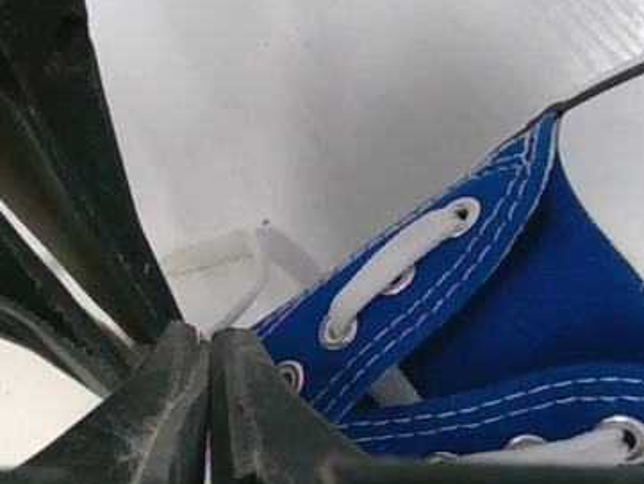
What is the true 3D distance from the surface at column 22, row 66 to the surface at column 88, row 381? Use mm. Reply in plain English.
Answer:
About 69 mm, straight-line.
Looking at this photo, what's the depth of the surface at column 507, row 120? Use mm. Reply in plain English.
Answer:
It's roughly 201 mm from the lens.
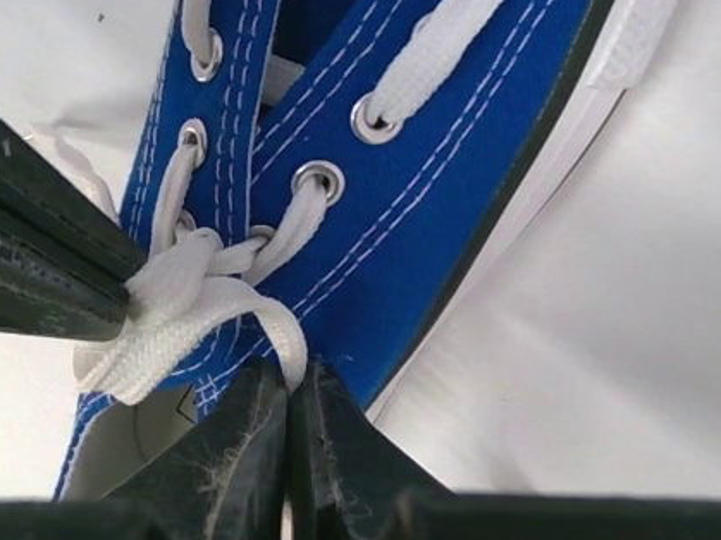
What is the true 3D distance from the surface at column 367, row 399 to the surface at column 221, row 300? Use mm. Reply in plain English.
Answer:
About 59 mm, straight-line.
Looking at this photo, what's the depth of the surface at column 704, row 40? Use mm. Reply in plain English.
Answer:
It's roughly 145 mm from the lens.
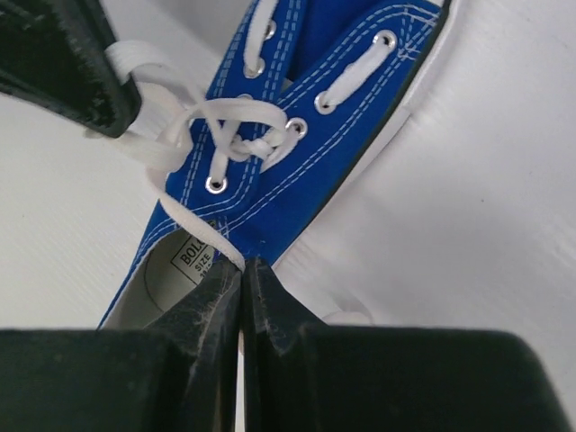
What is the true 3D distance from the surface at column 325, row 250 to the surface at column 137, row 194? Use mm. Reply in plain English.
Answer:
About 122 mm, straight-line.
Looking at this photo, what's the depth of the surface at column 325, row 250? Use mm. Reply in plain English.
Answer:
It's roughly 219 mm from the lens.
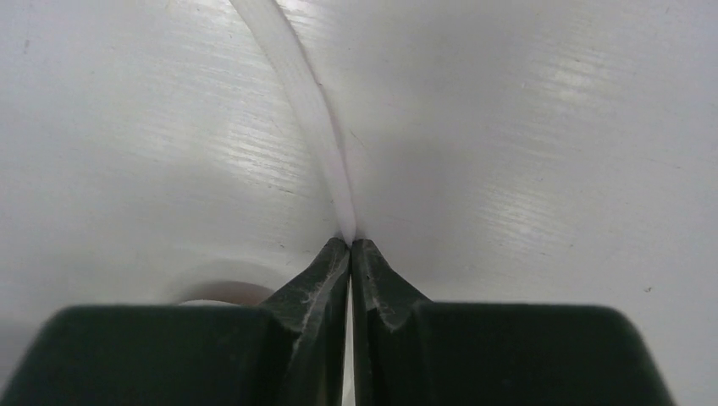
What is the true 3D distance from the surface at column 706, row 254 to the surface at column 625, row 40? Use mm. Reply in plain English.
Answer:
About 100 mm, straight-line.
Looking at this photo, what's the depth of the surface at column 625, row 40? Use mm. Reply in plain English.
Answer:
It's roughly 116 mm from the lens.
